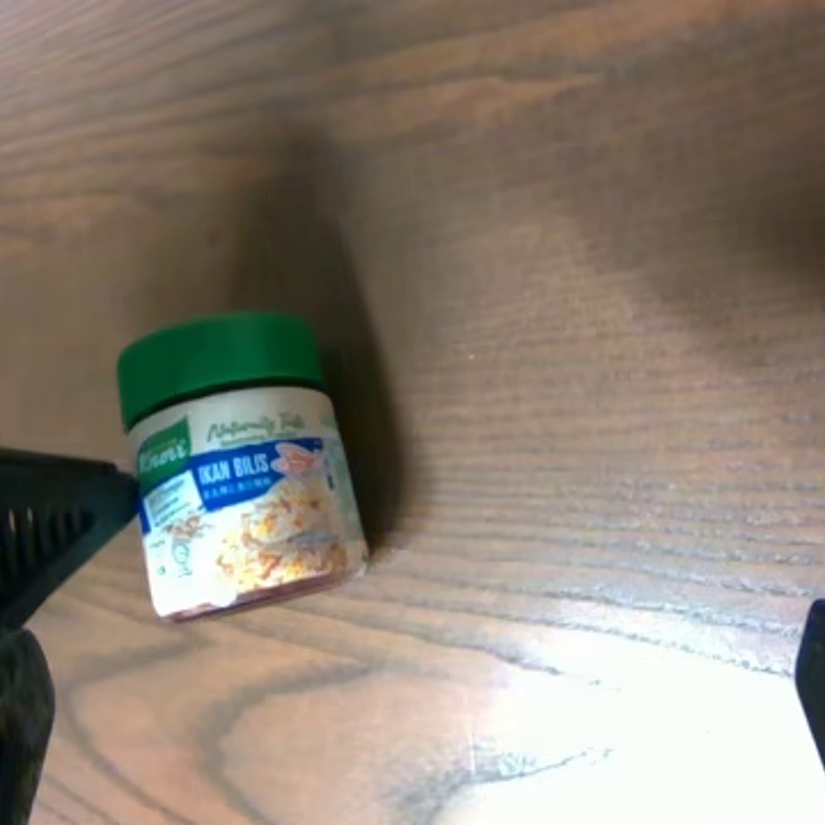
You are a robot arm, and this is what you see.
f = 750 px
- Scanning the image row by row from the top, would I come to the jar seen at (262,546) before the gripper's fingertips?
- yes
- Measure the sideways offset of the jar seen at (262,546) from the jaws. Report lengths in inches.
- 1.6 in left
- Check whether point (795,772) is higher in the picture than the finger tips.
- no
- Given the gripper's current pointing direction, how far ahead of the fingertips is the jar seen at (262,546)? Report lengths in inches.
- 3.9 in
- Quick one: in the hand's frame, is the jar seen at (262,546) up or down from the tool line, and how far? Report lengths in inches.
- 1.9 in down
